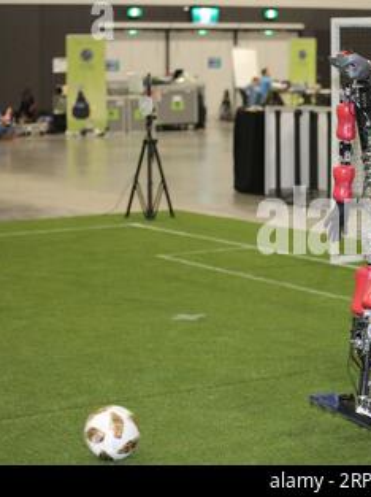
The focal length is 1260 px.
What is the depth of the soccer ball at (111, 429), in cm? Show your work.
Endpoints: (82, 432), (140, 432)
Physical size: about 24.4 cm
Apparent size = 140 - 82 = 58 px
Depth = focal length * physical size / apparent size = 1260 * 24.4 / 58 = 530.1 cm
